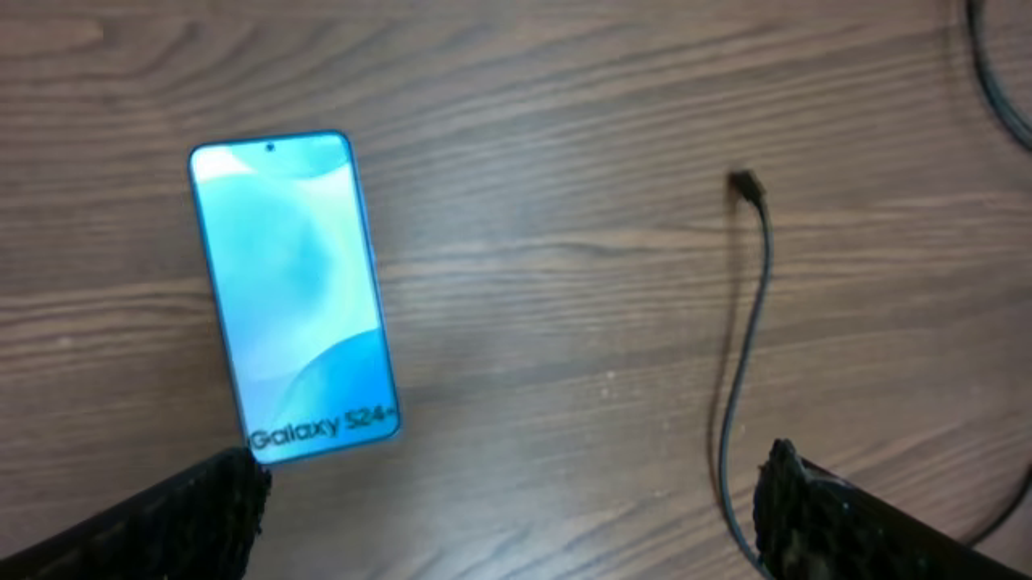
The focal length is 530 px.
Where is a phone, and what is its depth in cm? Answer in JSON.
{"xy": [278, 190], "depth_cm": 25.7}
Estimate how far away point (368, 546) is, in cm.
28.2
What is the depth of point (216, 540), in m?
0.082
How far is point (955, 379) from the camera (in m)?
0.374
